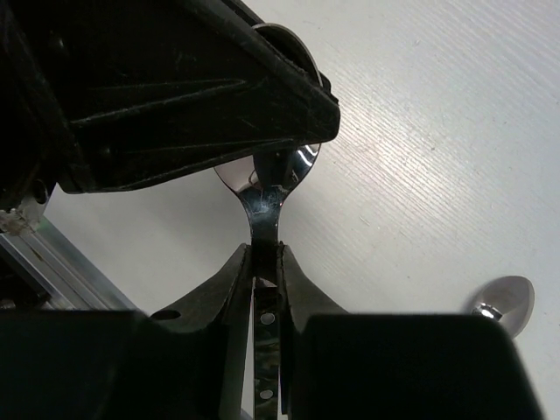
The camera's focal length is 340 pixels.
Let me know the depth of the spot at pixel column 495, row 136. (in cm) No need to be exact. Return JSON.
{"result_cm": 28}
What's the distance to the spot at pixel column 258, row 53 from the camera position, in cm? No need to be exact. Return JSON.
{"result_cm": 9}
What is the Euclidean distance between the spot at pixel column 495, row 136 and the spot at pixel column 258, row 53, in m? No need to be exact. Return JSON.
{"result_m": 0.26}
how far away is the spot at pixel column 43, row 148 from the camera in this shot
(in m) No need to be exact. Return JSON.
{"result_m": 0.09}
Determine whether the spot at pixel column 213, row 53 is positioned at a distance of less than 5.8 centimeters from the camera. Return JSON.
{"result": false}
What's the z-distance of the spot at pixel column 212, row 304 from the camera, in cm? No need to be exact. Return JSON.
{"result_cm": 8}
